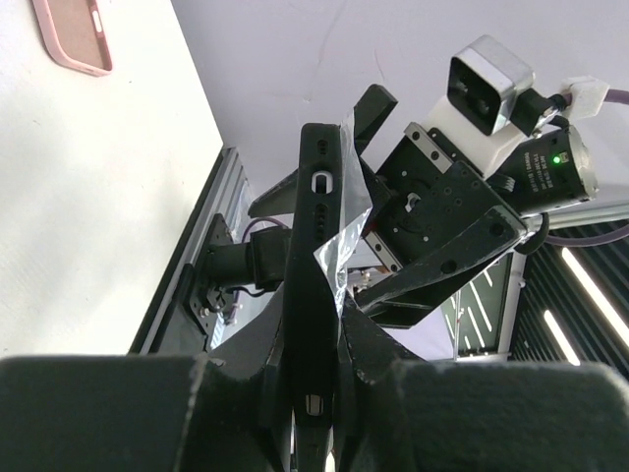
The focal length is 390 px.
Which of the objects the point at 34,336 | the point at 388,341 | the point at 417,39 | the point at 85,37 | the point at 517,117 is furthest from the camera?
the point at 417,39

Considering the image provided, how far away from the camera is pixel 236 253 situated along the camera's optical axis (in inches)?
21.53

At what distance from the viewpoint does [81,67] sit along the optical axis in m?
0.338

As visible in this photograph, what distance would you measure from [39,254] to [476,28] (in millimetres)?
688

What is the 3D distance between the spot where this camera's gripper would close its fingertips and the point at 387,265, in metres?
0.146

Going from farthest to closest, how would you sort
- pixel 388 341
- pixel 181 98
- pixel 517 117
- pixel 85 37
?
pixel 181 98 > pixel 85 37 > pixel 517 117 > pixel 388 341

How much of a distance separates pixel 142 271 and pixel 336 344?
14.66 inches

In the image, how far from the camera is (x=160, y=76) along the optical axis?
0.504 meters

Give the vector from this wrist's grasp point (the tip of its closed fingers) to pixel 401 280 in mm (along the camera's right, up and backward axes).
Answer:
(50, -5, -73)

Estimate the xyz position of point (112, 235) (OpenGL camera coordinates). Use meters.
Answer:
(-0.196, 0.006, -0.367)

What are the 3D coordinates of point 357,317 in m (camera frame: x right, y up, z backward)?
(0.011, -0.020, -0.103)

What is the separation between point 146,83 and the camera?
18.40 inches

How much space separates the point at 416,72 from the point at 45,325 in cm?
65.5

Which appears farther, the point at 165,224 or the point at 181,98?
the point at 181,98

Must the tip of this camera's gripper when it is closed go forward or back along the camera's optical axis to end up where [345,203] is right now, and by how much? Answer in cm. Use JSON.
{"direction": "back", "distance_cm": 4.5}

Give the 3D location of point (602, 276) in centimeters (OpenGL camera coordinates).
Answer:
(229.0, -27.9, -305.7)

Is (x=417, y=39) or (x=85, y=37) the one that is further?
(x=417, y=39)

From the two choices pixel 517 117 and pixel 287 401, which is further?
pixel 517 117

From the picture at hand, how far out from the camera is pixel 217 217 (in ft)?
1.984

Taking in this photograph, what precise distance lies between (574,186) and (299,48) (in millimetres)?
536

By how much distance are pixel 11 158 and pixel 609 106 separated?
35.04 inches

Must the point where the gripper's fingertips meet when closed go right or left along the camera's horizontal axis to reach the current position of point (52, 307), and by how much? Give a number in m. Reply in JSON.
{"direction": "left", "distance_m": 0.197}

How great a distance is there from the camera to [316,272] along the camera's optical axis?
9.6cm

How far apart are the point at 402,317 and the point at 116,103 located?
0.361 m

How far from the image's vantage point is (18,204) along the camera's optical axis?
26.9 cm

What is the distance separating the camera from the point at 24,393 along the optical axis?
0.032 meters

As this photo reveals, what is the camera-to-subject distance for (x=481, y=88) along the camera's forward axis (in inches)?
8.50
